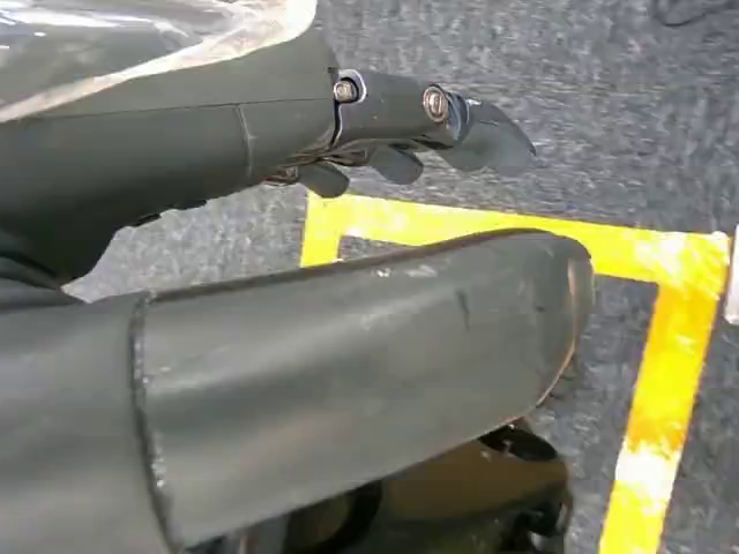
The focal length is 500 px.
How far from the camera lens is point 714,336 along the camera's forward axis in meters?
0.524

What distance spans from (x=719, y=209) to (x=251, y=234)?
59.9 centimetres

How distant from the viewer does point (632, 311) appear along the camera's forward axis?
0.555 metres

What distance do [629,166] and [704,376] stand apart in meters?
0.255

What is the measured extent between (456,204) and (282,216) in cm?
25.0

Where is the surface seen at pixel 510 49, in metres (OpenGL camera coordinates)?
(0.172, 0.277, -0.589)

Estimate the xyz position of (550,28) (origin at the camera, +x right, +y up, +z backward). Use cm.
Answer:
(21.5, 29.7, -57.3)

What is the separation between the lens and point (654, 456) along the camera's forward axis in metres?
0.551

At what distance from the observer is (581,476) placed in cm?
58.0

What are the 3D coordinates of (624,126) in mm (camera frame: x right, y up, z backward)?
(295, 175, -551)

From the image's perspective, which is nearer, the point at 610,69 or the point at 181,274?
the point at 610,69

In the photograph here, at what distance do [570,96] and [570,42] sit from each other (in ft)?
0.208

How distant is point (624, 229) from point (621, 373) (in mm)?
170

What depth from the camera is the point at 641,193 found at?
1.797 ft

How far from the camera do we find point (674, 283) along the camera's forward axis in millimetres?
538

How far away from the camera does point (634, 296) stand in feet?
1.817

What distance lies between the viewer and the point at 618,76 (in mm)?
550

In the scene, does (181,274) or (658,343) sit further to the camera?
(181,274)

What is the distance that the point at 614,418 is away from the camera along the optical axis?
1.854 feet

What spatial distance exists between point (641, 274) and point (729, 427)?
19.7cm
